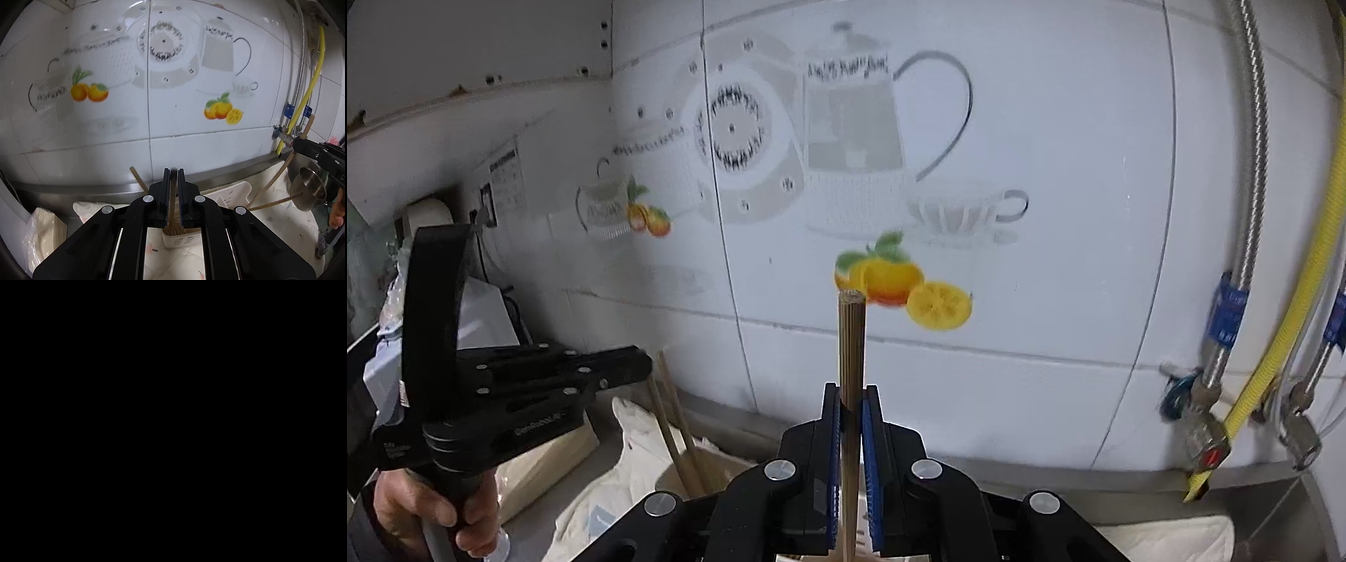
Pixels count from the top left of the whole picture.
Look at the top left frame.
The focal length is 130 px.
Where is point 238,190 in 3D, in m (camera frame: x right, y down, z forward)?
(0.141, 0.111, 0.251)

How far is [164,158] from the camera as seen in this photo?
266 mm

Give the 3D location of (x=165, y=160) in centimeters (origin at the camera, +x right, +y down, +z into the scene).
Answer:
(-1.6, 4.4, 27.0)

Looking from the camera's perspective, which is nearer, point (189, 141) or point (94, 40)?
point (94, 40)

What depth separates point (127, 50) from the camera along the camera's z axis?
148 millimetres

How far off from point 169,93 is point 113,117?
98 millimetres

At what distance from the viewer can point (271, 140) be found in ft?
1.14

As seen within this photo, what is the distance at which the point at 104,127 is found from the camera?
19.9 centimetres

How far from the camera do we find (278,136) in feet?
1.16

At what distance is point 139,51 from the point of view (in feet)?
0.51

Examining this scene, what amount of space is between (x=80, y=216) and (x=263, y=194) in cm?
56.7

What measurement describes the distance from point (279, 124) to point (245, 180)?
8.41 inches

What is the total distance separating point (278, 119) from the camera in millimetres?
308

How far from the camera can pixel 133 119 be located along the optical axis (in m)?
0.21

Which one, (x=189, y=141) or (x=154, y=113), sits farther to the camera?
(x=189, y=141)

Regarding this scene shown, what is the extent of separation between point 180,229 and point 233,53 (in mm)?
306

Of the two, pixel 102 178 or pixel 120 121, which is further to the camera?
pixel 102 178
